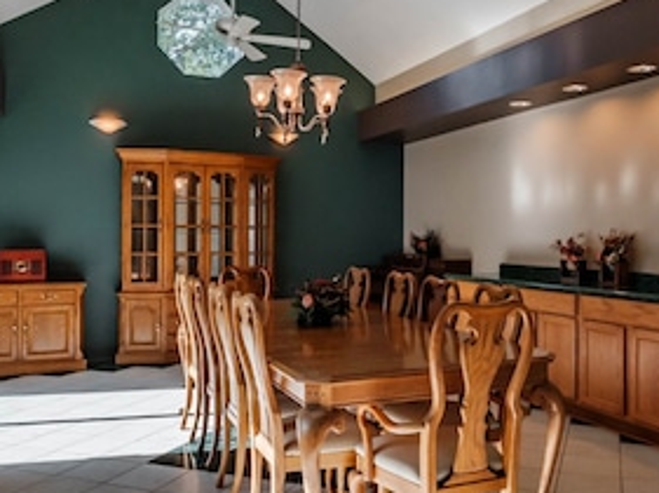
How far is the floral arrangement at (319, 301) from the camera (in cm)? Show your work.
Opposite edges: (296, 302), (348, 302)
Physical span ≈ 28.5 cm
Span in pixels = 348 - 296 = 52 px
Focal length ≈ 710 px
Depth = focal length * physical span / span in pixels = 710 * 28.5 / 52 = 389.1 cm
